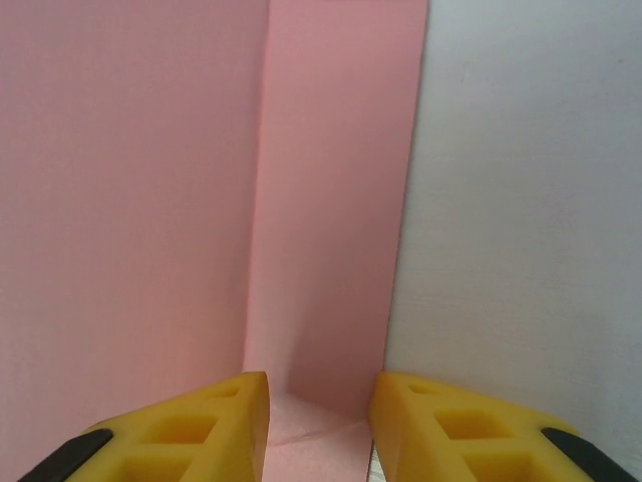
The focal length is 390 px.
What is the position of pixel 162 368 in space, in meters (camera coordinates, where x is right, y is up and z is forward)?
(-0.050, -0.039, 0.120)

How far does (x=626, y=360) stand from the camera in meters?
0.07

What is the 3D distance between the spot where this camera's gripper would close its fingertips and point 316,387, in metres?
0.003

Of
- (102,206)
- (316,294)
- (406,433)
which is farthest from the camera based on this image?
(102,206)

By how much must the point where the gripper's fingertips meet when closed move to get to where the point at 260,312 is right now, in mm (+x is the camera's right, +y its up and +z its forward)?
(-18, 16, 10)

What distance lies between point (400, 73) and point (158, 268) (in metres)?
0.09

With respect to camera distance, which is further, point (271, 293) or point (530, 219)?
point (271, 293)

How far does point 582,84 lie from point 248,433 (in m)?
0.09

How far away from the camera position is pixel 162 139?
113mm

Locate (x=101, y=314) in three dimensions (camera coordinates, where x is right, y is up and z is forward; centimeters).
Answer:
(-7.4, -2.5, 12.9)

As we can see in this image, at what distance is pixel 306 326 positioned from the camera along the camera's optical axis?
0.10 meters

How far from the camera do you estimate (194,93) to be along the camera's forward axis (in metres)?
0.11

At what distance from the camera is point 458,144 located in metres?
0.08

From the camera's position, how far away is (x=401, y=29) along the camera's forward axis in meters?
0.08

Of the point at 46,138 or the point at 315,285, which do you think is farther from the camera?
the point at 46,138

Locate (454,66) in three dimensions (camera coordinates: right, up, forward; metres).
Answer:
(0.026, 0.034, 0.077)

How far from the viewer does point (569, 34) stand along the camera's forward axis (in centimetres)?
6.9

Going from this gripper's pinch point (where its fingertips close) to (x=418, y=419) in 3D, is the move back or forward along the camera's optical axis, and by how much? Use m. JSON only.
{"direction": "back", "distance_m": 0.026}

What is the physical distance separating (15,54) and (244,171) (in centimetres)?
10.0

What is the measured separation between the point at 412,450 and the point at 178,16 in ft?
0.39

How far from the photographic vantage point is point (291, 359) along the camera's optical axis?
9.9 cm

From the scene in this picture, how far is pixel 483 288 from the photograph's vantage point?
78mm

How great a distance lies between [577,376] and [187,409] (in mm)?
72

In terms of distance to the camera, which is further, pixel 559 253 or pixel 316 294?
pixel 316 294

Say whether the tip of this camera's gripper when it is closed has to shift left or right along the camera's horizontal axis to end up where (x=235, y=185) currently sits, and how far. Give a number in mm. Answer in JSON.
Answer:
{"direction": "left", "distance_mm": 24}

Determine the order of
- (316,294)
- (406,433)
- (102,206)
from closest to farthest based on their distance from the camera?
1. (406,433)
2. (316,294)
3. (102,206)

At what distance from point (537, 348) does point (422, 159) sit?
4.3 centimetres
